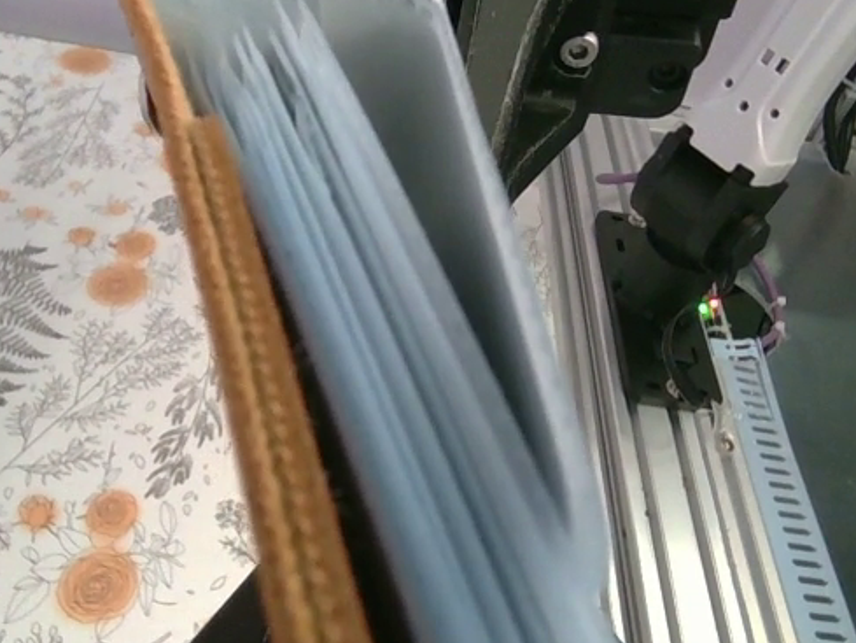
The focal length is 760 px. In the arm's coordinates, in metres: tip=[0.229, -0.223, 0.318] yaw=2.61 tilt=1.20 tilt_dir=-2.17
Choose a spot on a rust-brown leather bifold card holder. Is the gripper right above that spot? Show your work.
Rust-brown leather bifold card holder: at (422, 487)
Going straight down, the gripper lands at: (411, 583)
Gap right in the image ≈ -0.005 m
Gap up in the image ≈ -0.008 m, ignoring height (the point only appears above the landing spot because of the viewpoint)
Image right, in the arm's axes = (cos(yaw), sin(yaw)) = (cos(2.61), sin(2.61)) = (-0.862, 0.507)
Image up, in the arm's axes = (-sin(yaw), cos(yaw)) = (-0.507, -0.862)
Move = gap right × image right + gap up × image up = -0.005 × (-0.862, 0.507) + (-0.008) × (-0.507, -0.862) = (0.008, 0.004) m
Goal = tip + move = (0.229, -0.223) + (0.008, 0.004) = (0.237, -0.219) m
Distance to move = √(0.008² + 0.004²) = 0.009 m
Lined up (within 0.02 m)? 0.009 < 0.02, so yes
